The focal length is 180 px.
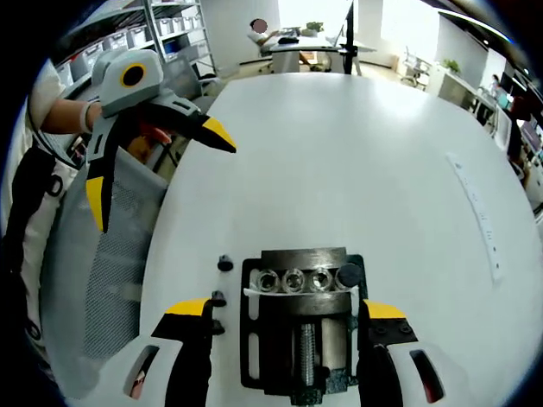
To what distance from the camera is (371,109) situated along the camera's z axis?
353 millimetres

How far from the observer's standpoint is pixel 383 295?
15.3 centimetres

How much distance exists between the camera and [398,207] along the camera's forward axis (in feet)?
0.678

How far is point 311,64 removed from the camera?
2470mm

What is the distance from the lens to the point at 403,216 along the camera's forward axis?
0.651 feet

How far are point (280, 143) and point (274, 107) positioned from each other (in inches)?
5.65

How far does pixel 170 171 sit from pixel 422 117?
166.2cm

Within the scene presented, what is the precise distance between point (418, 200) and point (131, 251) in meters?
0.456

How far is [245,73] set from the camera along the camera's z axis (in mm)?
2585

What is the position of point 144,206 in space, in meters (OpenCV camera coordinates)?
(-0.221, 0.002, 0.263)

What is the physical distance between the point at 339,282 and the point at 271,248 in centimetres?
9.7

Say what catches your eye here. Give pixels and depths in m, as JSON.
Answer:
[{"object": "capped vial", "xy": [348, 274], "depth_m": 0.123}, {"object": "vise", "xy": [266, 350], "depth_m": 0.133}]

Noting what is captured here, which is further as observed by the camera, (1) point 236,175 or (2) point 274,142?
(2) point 274,142

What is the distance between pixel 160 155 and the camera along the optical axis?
1.362 meters

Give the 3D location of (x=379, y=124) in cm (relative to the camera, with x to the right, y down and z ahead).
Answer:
(22.7, -17.4, 31.6)

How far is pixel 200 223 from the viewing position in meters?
0.239

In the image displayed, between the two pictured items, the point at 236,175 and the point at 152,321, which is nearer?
the point at 152,321

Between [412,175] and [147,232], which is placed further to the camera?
[147,232]
